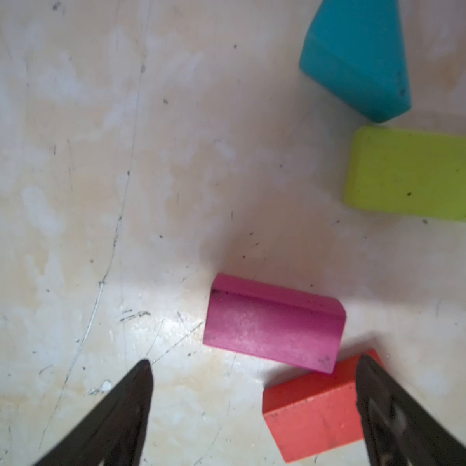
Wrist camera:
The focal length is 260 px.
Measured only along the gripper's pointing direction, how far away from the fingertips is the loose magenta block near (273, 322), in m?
0.022 metres
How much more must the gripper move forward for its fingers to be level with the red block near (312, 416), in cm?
1.0 centimetres
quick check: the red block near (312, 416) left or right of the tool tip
right
